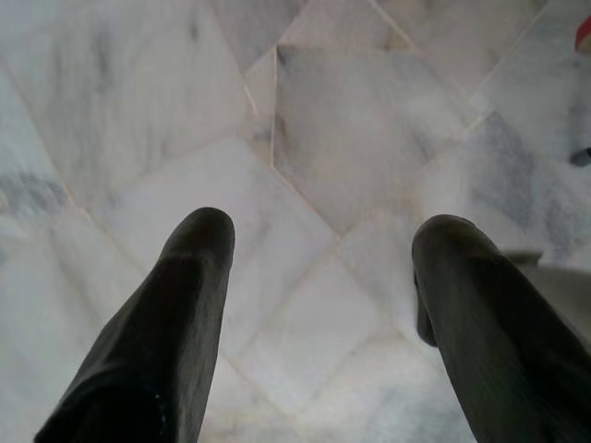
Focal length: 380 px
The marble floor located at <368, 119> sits 64.2 centimetres from the camera.
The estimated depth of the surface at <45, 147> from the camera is 67.6 centimetres.
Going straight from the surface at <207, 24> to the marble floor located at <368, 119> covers 32.9 centimetres.
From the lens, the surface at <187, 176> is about 65.9 centimetres away.
